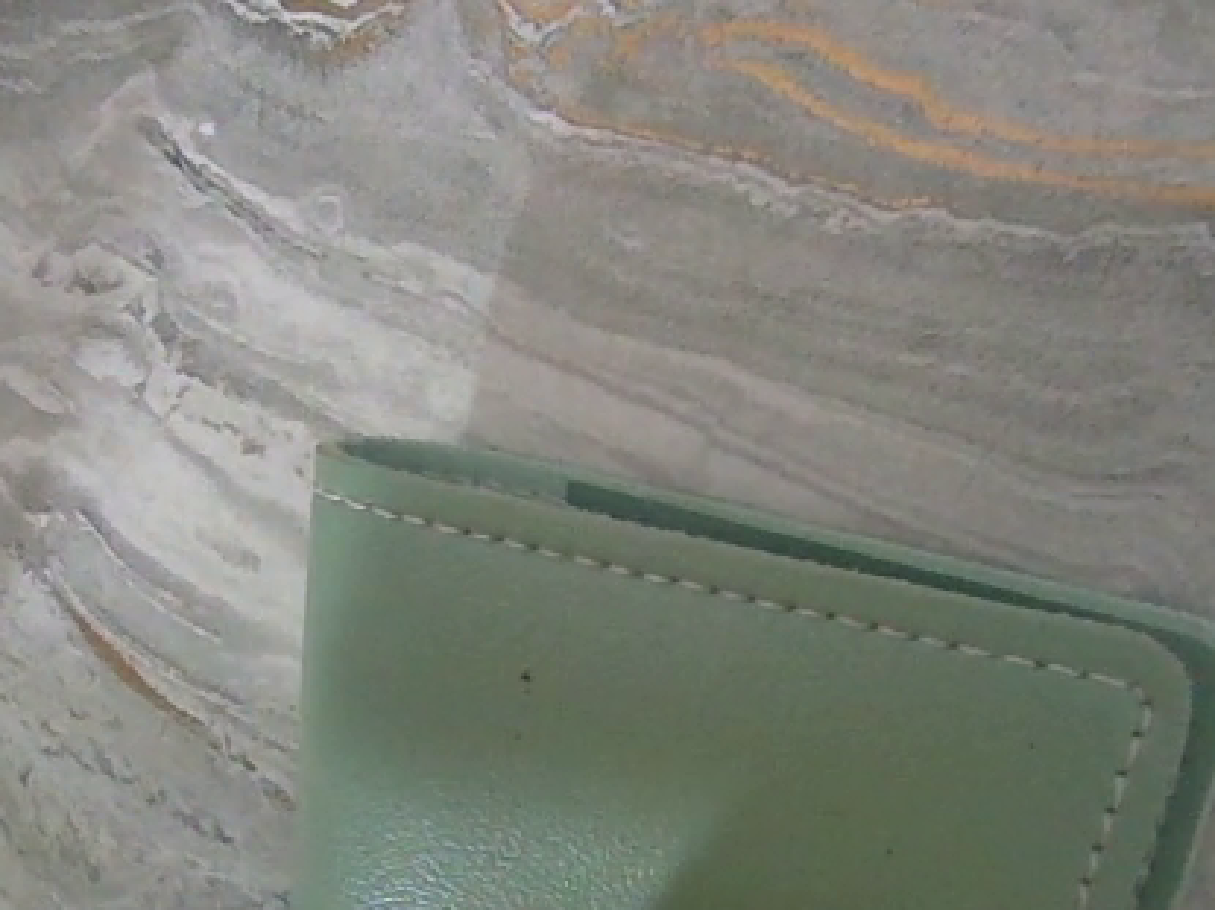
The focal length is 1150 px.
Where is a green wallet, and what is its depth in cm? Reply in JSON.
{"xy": [636, 732], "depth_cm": 9.0}
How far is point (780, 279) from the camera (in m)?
0.096
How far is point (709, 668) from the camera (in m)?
0.087
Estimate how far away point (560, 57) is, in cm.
10.0
